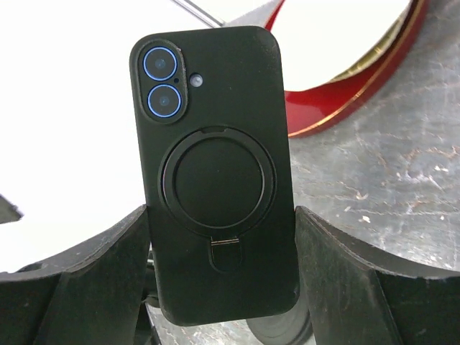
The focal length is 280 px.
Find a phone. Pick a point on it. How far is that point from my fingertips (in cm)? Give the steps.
Where the fingertips would meet: at (225, 212), depth ≈ 14.9 cm
Phone: at (208, 93), depth ≈ 13.5 cm
Forward = object depth − fingertip depth = 13.5 − 14.9 = -1.4 cm
Right of the fingertips ≈ -0.8 cm
Down from the fingertips ≈ -5.9 cm
Distance = √(forward² + right² + down²) = √((-1.4)² + (-0.8)² + (-5.9)²) = 6.1 cm
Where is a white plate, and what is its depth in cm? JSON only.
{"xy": [323, 36], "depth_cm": 35.0}
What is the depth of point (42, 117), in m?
0.69
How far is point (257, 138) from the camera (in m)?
0.14
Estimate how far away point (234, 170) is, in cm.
13.8
